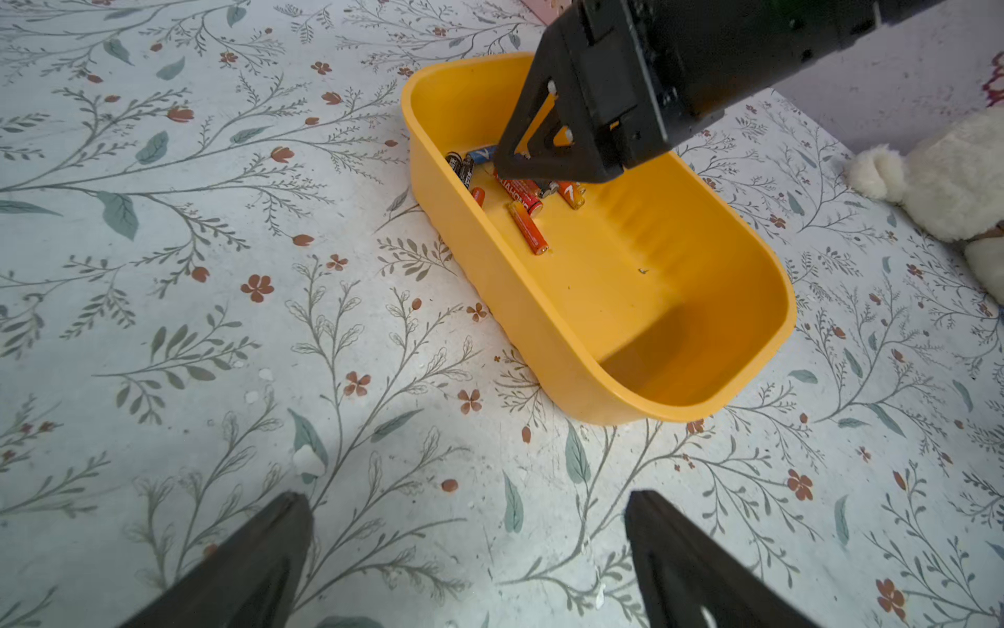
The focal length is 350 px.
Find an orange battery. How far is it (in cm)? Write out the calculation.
Position in the image: (531, 234)
Edge pixels: (511, 201), (543, 253)
Span in the image = sqrt((543 - 511)^2 + (253 - 201)^2) = 61 px
Real span: about 4.4 cm
Depth = focal length * real span / span in the image = 350 * 4.4 / 61 = 25.2 cm
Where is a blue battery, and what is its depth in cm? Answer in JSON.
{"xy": [482, 155], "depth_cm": 27.8}
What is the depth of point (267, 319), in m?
0.19
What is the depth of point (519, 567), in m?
0.17
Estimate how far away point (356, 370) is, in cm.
19.0
